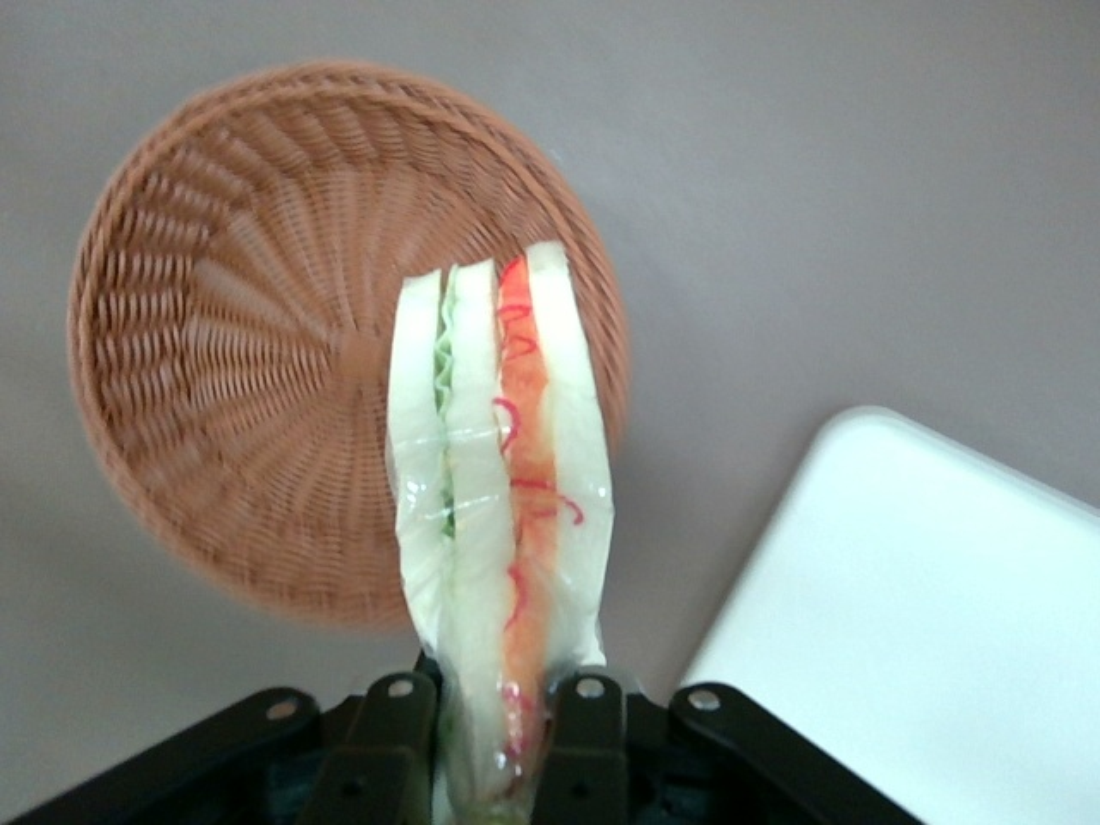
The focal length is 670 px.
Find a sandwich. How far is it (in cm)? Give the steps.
Pixel: (495, 516)
Edge pixels: (399, 547), (612, 524)
Apparent span = sqrt((612 - 399)^2 + (547 - 524)^2) = 214 px
Real span ≈ 4.2 cm
Depth = focal length * real span / apparent span = 670 * 4.2 / 214 = 13.1 cm
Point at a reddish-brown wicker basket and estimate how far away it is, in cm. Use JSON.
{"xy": [224, 344], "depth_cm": 38.6}
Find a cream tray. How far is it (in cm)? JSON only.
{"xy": [930, 636], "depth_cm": 41.9}
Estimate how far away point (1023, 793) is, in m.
0.437
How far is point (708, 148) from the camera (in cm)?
37.4
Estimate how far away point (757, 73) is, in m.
0.367
